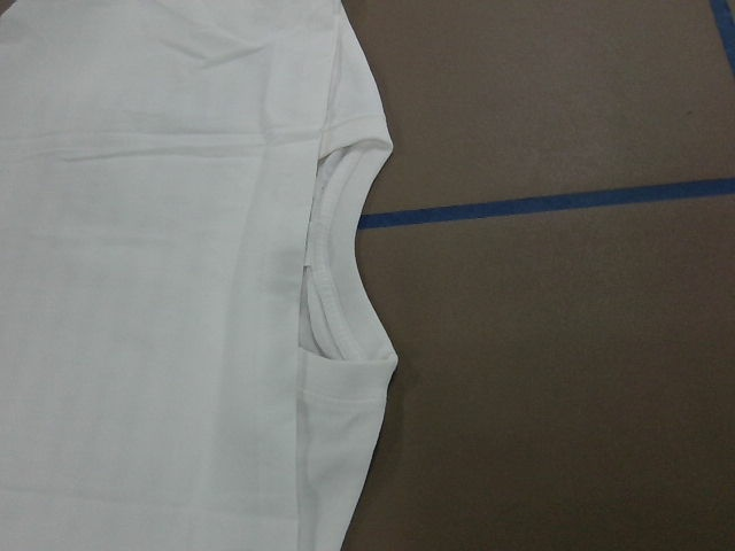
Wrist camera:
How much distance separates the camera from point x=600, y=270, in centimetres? 28.5
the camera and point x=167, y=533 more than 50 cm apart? no
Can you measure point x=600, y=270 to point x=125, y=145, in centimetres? 34.1
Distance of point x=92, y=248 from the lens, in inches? 14.3
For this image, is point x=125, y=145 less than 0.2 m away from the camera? no
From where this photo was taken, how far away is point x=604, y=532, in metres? 0.238
